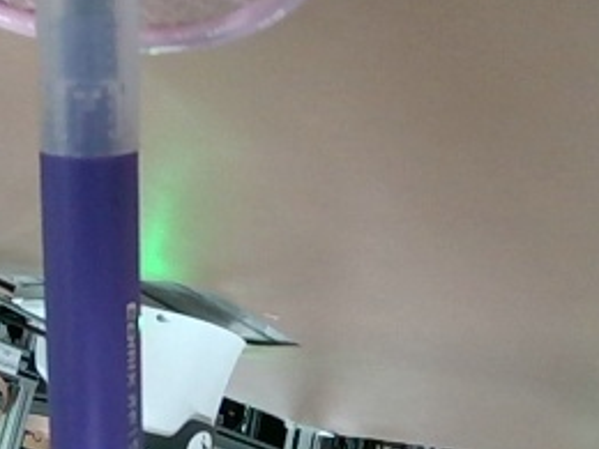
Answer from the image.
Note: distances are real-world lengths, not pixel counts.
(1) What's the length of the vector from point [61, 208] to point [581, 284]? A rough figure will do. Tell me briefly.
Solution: Roughly 48 centimetres in a straight line.
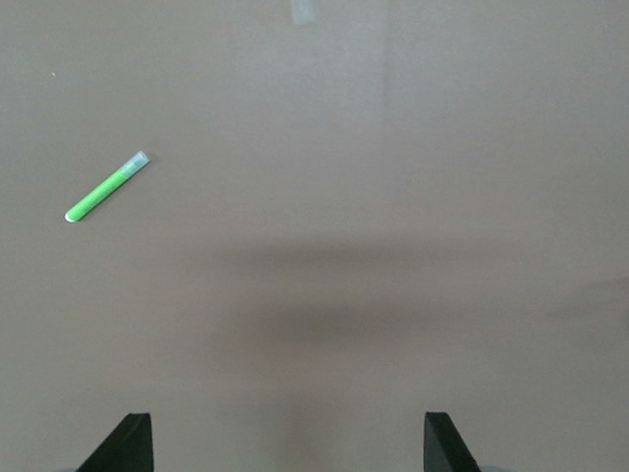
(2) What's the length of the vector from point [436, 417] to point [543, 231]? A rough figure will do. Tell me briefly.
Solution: Roughly 47 centimetres in a straight line.
